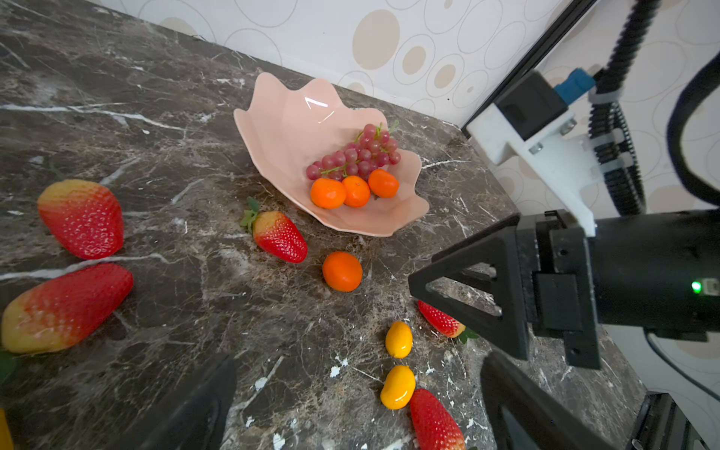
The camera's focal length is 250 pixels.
Input: Looking through the wrist camera, do I go up or down to face the pale pink fruit bowl at (293, 125) head-on?
Output: It has to go up to point at the pale pink fruit bowl at (293, 125).
Input: Measured only along the gripper's pointing direction, how far away from the fingertips is the tangerine at (341, 266)?
Output: 14.9 centimetres forward.
Input: How far off is the large strawberry at (278, 238) from the hand's fingertips?
Output: It measures 17.1 centimetres.
Input: My fingers vs the tangerine at (341, 266): how far apart, left to right?
Output: Probably 1.3 centimetres to the left.
Input: need to line the fingers up with the pale pink fruit bowl at (293, 125), which way, left or right?
Output: The pale pink fruit bowl at (293, 125)? left.
Input: What is the remaining forward travel for the fingers to reach the pale pink fruit bowl at (293, 125)?
Output: Still 31.4 centimetres.
